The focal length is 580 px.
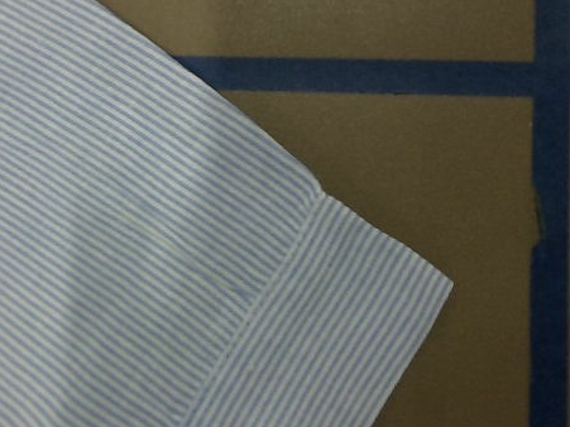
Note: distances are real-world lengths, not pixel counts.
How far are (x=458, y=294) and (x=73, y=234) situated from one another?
0.110 meters

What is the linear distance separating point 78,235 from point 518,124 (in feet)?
0.421

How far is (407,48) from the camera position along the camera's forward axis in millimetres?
166

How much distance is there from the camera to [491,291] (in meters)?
0.164

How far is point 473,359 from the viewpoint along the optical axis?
16.4cm

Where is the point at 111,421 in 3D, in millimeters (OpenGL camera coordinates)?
(-48, -58, -163)

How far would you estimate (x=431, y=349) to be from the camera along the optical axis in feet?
0.537

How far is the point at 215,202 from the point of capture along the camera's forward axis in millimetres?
166

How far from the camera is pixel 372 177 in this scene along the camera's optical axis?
166 mm

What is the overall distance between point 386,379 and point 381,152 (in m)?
0.062

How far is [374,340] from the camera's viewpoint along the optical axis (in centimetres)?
16.3

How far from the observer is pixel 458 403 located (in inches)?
6.43

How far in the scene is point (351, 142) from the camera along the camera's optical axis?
0.545ft

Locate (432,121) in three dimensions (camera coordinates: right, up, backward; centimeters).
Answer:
(4.1, 2.6, -16.6)

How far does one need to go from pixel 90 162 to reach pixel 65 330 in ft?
0.160

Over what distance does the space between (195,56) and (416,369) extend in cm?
10.8

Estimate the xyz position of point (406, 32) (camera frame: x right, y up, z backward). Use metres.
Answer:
(0.034, 0.052, -0.166)

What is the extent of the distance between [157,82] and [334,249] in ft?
0.230
